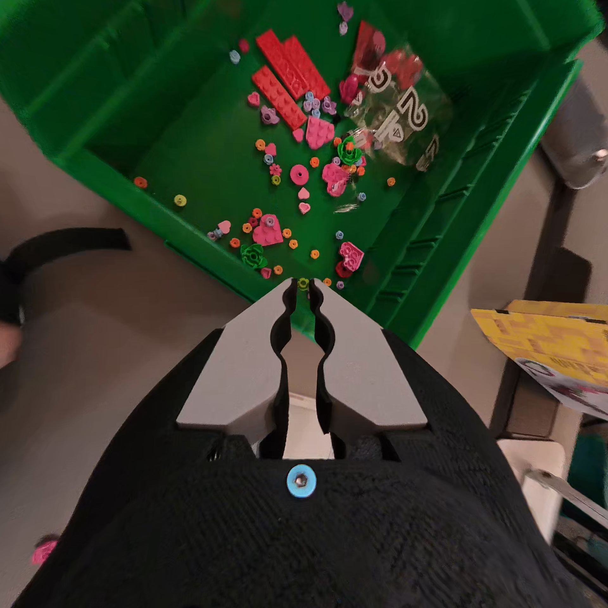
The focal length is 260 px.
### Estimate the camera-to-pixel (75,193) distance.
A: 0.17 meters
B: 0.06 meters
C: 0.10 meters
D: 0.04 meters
A

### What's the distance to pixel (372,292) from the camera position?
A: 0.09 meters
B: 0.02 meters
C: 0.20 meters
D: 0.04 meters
C

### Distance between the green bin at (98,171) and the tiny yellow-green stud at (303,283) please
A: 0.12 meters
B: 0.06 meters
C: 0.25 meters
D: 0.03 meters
A

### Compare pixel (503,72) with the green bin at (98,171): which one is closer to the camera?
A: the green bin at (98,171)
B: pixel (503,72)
A

